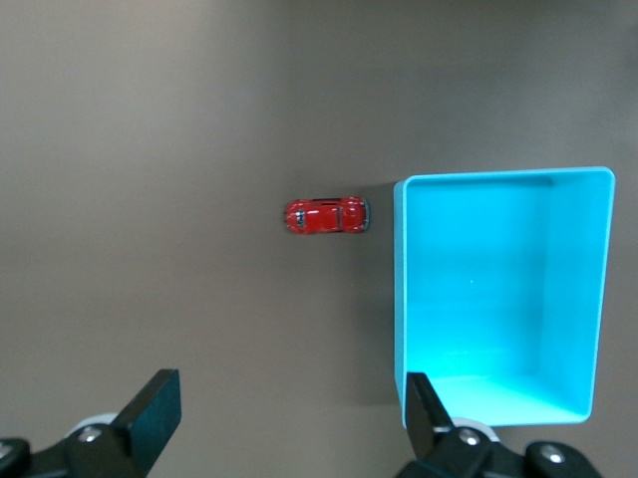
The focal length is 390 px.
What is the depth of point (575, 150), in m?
0.51
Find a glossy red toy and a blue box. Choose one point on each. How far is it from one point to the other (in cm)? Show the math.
Glossy red toy: at (342, 214), depth ≈ 49.8 cm
Blue box: at (501, 251), depth ≈ 52.1 cm
Gap across the image ≈ 22.3 cm
Depth gap = 52.1 - 49.8 = 2.3 cm
Total distance = √(gap across the image² + depth gap²) = √(22.3² + 2.3²) = 22.4 cm
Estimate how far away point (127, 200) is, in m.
0.51
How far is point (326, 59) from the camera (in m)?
0.47
